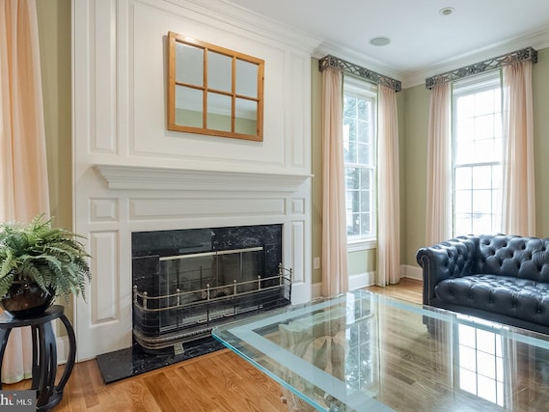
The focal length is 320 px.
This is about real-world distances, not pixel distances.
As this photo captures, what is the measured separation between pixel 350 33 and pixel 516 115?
2036 mm

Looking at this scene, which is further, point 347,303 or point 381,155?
point 381,155

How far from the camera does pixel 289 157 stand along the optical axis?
337cm

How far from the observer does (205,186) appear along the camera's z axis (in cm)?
276

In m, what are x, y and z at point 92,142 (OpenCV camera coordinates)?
(-1.32, -0.46, 2.32)

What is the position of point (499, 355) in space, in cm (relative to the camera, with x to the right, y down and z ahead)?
(102, 68, 144)

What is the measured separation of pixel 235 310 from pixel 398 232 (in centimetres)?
265

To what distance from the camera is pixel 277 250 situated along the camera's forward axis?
3283 millimetres

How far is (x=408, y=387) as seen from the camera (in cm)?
122

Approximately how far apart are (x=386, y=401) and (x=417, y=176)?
13.2ft

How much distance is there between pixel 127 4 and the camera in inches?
96.4

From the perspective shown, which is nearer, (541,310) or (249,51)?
(541,310)

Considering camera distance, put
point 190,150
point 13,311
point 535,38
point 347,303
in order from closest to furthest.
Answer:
1. point 13,311
2. point 347,303
3. point 190,150
4. point 535,38

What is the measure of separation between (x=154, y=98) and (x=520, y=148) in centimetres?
375

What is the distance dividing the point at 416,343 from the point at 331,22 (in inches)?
117

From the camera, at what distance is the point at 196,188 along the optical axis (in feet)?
8.94

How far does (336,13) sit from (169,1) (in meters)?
1.51

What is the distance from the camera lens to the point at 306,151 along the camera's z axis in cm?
349

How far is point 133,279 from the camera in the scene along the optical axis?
8.17 feet

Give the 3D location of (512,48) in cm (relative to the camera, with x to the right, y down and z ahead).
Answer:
(269, -178, 359)

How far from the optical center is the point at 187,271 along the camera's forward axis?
2.76 m

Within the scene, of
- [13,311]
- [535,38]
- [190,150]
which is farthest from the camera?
[535,38]

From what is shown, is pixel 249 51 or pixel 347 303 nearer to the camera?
pixel 347 303
